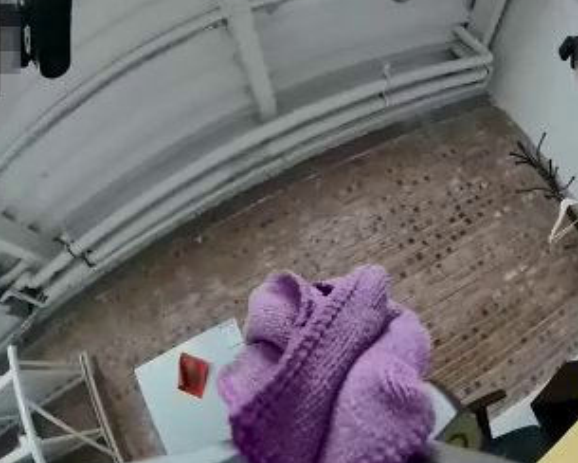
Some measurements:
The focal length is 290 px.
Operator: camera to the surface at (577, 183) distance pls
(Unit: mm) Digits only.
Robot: 1621
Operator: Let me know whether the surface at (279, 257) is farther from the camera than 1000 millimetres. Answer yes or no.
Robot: yes
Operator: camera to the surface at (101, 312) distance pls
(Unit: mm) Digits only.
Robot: 1948
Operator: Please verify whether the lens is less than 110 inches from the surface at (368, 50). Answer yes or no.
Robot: yes
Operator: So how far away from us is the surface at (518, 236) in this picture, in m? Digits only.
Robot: 1.626
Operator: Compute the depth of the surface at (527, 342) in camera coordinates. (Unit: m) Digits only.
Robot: 1.321
